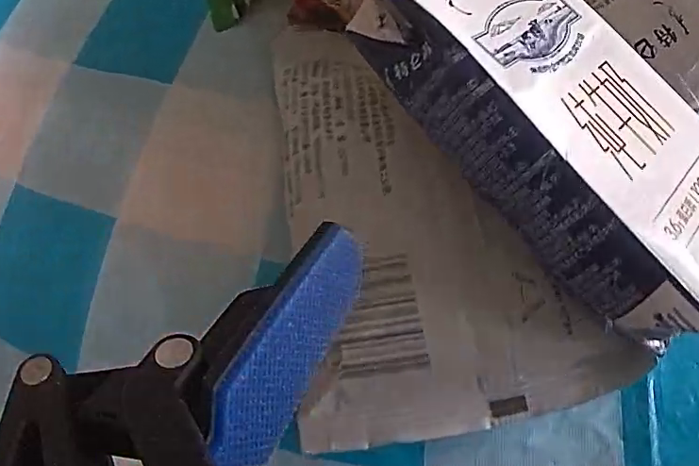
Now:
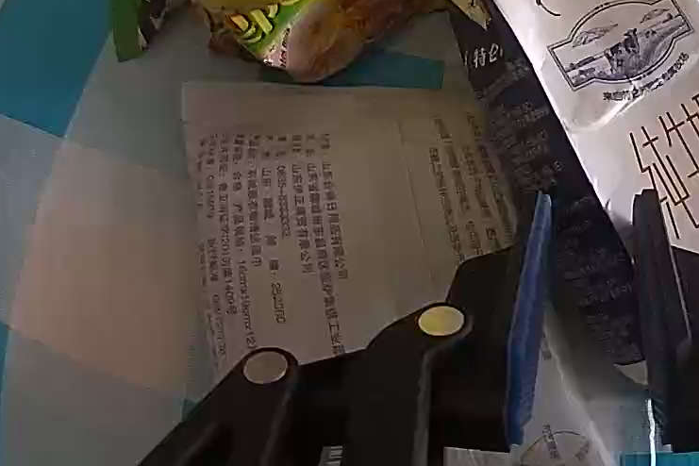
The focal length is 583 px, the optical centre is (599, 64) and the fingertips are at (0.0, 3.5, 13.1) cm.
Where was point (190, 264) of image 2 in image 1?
[275, 153]
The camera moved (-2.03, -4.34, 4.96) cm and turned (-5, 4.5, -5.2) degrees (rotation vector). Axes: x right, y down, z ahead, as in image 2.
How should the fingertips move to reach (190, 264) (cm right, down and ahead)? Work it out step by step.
In image 1: (275, 153)
Lens distortion: too large to triangulate
Depth by eye ≈ 11.4 cm
Right of the camera ≈ -10.3 cm
Down from the camera ≈ 5.1 cm
From the fingertips = (right, down, depth) - fingertips = (-10.3, 5.1, 11.4) - (0.0, 3.5, 13.1) = (-10.3, 1.6, -1.7) cm
Would closing now pinch that exact spot? no
